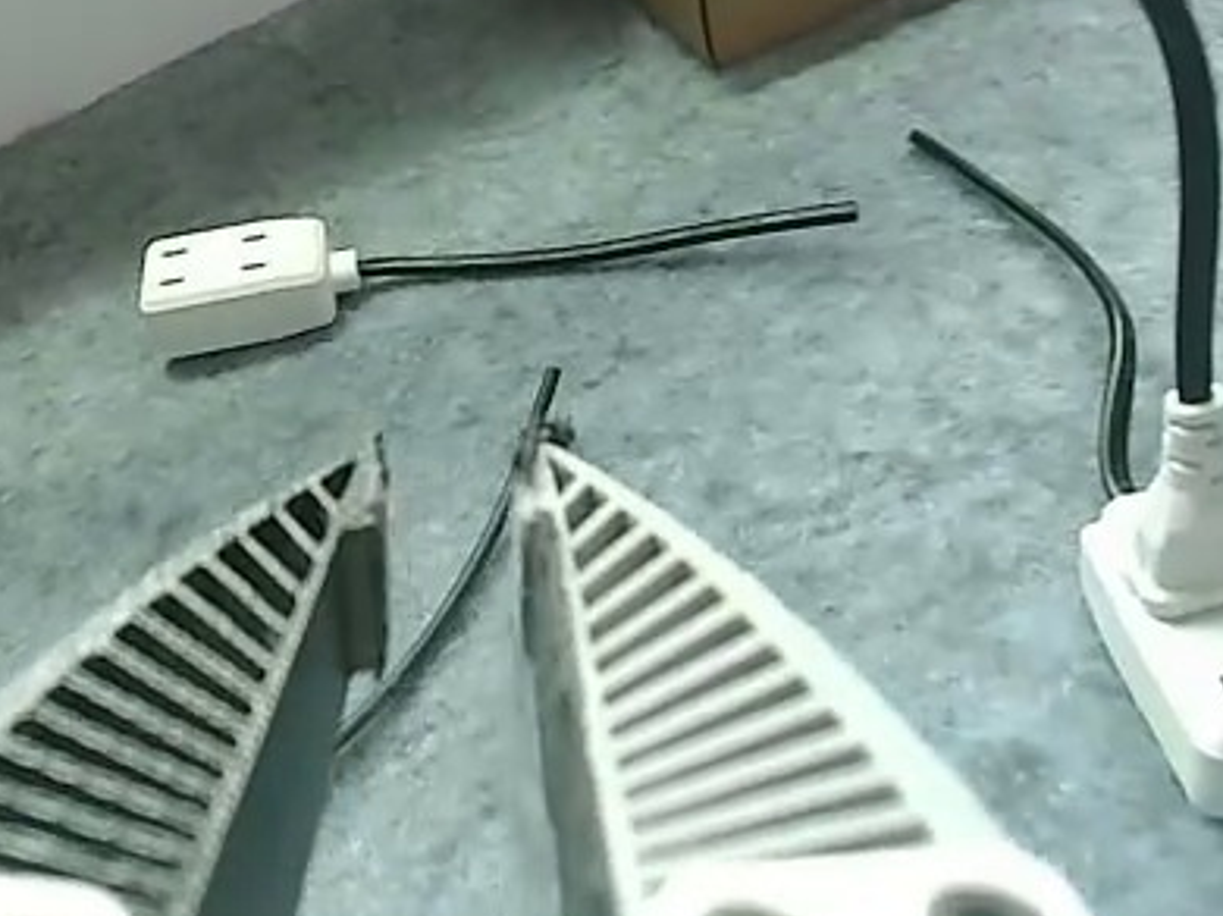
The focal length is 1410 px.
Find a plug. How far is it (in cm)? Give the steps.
Pixel: (249, 283)
Endpoints: (138, 303), (354, 265)
Size in pixels = sqrt((354 - 138)^2 + (303 - 265)^2) = 219 px
Physical size ≈ 5.6 cm
Distance = focal length * physical size / size in pixels = 1410 * 5.6 / 219 = 36.1 cm
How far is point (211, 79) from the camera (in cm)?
48.2
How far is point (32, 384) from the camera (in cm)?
38.5
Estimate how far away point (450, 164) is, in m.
0.409
